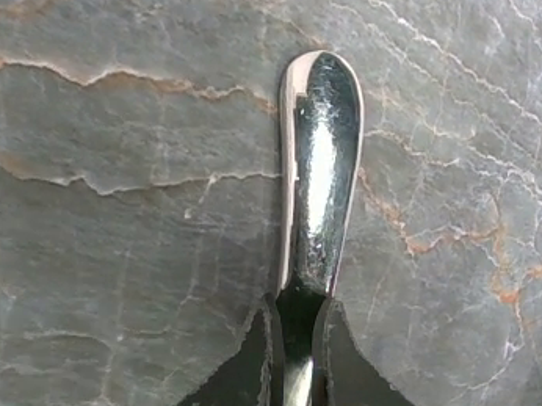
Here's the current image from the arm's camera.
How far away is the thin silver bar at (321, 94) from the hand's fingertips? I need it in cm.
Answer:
Around 5.4 centimetres
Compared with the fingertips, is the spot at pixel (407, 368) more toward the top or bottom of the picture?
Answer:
Bottom
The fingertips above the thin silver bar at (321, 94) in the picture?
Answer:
No
